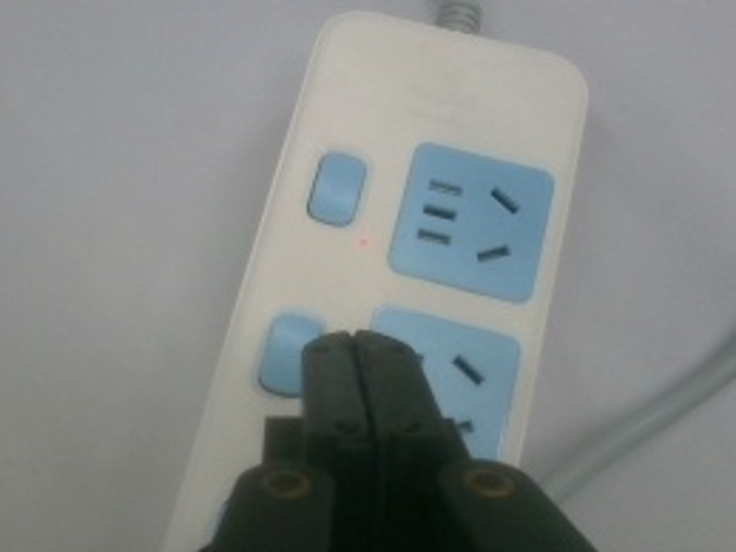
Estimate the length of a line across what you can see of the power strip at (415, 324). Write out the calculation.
True size ≈ 7.0 cm
Opposite edges: (246, 277), (539, 360)
Apparent size = √((539 − 246)² + (360 − 277)²) = 305 px
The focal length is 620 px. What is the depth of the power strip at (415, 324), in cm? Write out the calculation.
Depth = focal length × true size ÷ apparent size = 620 × 7.0 ÷ 305 = 14.2 cm
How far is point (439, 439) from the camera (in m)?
0.081
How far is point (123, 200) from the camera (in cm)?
18.0
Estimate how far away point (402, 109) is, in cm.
15.3
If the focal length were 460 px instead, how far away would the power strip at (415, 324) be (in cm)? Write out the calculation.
Depth = focal length × true size ÷ apparent size = 460 × 7.0 ÷ 305 = 10.6 cm
